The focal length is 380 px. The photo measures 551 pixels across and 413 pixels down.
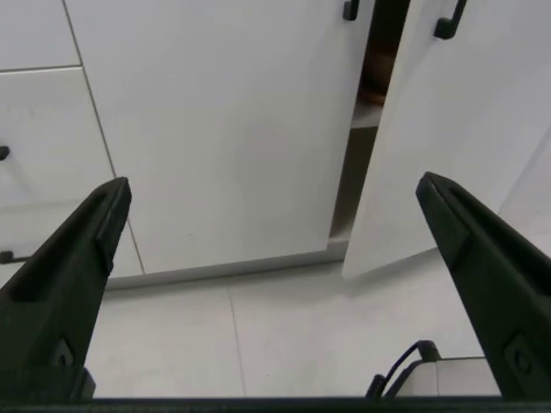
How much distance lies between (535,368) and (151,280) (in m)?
0.81

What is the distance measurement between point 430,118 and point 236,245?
40.4 cm

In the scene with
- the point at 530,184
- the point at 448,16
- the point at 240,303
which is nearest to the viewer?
the point at 448,16

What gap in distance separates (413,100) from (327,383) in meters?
0.51

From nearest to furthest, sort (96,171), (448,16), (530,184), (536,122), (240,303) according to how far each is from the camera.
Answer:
(448,16)
(96,171)
(536,122)
(240,303)
(530,184)

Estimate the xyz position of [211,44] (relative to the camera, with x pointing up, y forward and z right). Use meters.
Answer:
(0.211, 0.492, -0.084)

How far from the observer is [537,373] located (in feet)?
0.26

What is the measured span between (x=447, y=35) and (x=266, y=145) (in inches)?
11.15

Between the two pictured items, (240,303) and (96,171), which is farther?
(240,303)

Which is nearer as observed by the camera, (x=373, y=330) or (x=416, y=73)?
(x=416, y=73)

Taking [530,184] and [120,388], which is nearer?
[120,388]

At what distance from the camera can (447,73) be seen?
53.2 cm

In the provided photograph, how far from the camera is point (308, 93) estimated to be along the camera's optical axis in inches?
22.50

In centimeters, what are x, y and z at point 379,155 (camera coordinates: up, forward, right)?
(7.6, 57.5, 15.4)

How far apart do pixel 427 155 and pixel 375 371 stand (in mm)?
413

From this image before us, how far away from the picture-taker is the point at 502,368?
0.09 meters

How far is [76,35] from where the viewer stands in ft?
1.46

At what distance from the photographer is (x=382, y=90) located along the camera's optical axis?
2.247ft

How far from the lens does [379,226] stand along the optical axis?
707mm

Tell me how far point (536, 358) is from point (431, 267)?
0.91 m

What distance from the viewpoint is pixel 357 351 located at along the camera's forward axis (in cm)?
75.3

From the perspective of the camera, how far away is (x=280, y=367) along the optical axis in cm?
71.8

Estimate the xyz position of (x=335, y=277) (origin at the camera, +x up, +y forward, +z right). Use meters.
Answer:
(-0.163, 0.881, 0.137)
